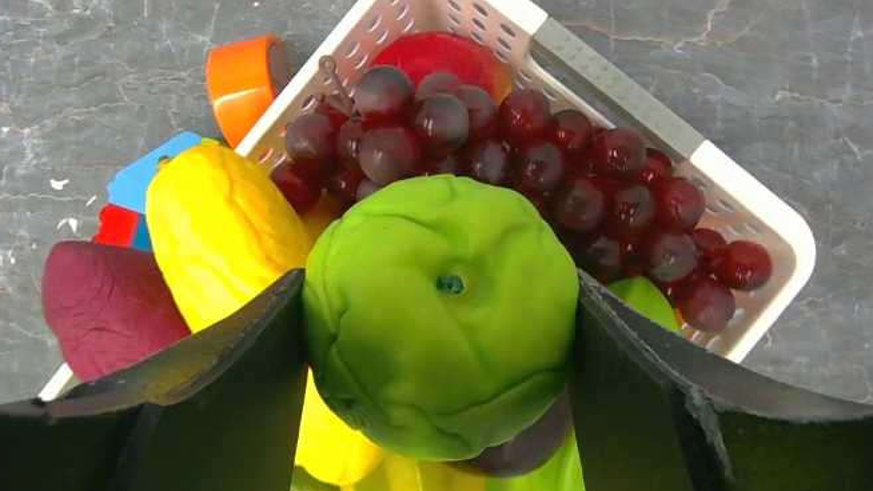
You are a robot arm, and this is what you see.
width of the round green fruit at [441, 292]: 6 cm
